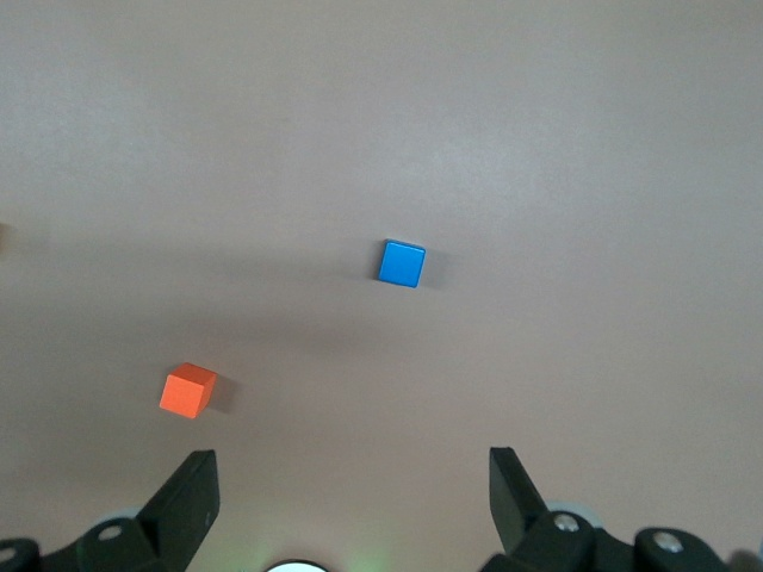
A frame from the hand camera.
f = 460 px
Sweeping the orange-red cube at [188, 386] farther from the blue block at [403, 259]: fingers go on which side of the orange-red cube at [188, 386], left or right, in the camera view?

Right.

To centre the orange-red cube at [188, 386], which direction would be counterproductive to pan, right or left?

Right.

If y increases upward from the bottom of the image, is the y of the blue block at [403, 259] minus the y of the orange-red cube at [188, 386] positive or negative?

Positive.

